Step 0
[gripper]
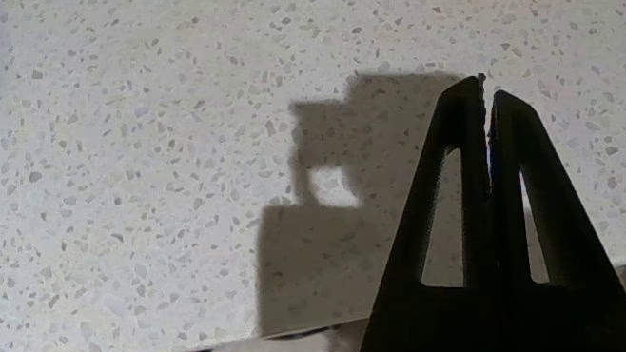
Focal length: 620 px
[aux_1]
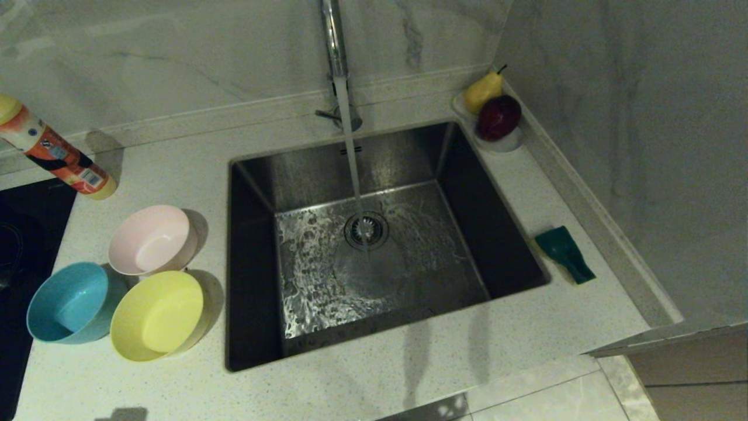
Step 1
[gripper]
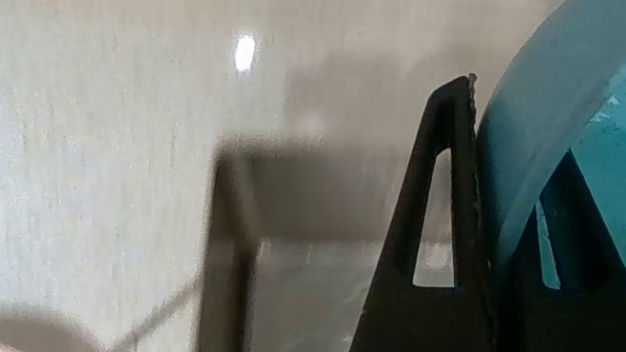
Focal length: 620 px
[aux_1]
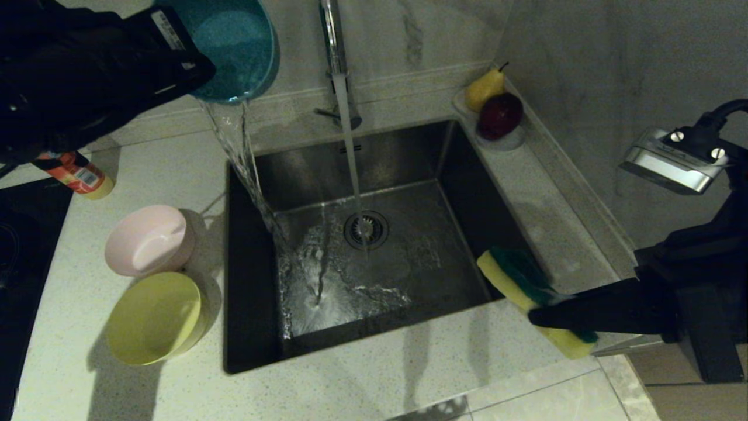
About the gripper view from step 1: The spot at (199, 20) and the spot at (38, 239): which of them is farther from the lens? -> The spot at (199, 20) is deeper.
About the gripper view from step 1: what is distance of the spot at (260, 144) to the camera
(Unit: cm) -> Close to 41.6 cm.
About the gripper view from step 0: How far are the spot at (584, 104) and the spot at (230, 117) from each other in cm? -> Somewhere around 14.9 cm.
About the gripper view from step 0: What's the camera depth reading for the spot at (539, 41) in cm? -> Roughly 25.6 cm.
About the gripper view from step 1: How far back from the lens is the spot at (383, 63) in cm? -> Looks like 45.1 cm.
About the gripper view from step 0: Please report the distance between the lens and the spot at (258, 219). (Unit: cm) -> That's 25.4 cm.
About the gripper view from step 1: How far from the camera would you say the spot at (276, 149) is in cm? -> Approximately 41.6 cm.
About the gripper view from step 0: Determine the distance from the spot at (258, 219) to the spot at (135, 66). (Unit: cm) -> Roughly 8.8 cm in a straight line.
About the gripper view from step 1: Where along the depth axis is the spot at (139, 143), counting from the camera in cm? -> It's 41.2 cm away.
